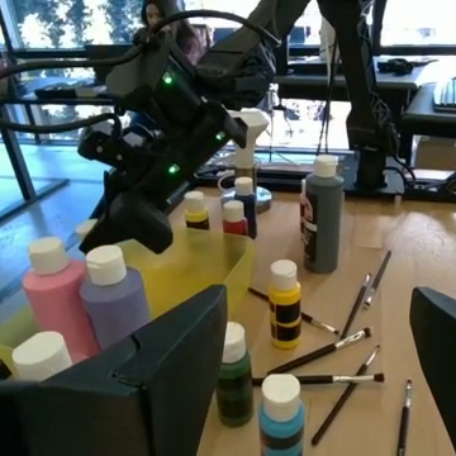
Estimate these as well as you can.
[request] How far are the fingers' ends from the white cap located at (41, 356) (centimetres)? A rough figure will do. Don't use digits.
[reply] twenty centimetres
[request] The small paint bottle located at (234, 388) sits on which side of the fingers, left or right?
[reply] left
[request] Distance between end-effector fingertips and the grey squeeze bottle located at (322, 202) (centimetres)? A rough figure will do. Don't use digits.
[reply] forty-three centimetres
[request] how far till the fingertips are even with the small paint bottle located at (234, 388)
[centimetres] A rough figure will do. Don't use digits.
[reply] nineteen centimetres
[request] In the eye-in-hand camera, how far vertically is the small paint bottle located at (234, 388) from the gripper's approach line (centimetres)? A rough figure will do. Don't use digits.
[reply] nineteen centimetres down
